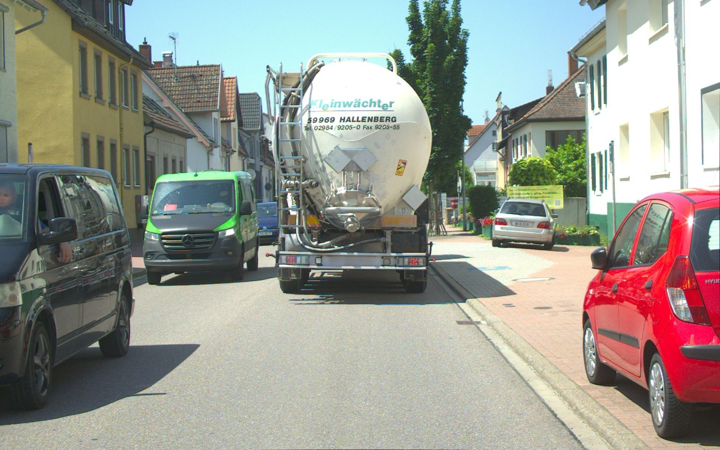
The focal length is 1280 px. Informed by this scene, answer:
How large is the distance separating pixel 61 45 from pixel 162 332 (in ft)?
76.7

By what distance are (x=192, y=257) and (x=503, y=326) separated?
11415 mm

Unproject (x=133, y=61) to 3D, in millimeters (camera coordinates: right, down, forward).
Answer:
(-7906, -5573, 45263)

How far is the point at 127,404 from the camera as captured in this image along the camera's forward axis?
9.93 meters

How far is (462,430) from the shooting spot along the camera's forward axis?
8841 millimetres

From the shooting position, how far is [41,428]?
9035mm

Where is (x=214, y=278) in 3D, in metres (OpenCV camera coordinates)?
(-3.08, 1.23, 27.71)

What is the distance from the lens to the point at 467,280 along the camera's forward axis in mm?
24919

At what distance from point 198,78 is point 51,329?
62993mm

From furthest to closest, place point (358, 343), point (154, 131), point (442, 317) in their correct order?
1. point (154, 131)
2. point (442, 317)
3. point (358, 343)

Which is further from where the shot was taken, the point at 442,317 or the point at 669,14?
the point at 669,14

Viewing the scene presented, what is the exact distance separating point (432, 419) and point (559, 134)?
7041cm

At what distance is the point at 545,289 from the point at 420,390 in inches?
435

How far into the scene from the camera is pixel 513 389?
426 inches

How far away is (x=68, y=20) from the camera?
37.5 m

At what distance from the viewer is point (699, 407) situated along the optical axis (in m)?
7.52

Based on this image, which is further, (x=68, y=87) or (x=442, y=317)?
(x=68, y=87)

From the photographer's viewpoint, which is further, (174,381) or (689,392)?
(174,381)

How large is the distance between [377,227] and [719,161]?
608 centimetres

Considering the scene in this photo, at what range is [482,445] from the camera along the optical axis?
8192mm

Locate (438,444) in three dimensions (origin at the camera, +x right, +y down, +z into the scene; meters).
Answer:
(0.52, 1.43, 8.25)

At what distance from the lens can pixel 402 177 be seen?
19.4 m

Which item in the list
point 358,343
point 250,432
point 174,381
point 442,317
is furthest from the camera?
point 442,317
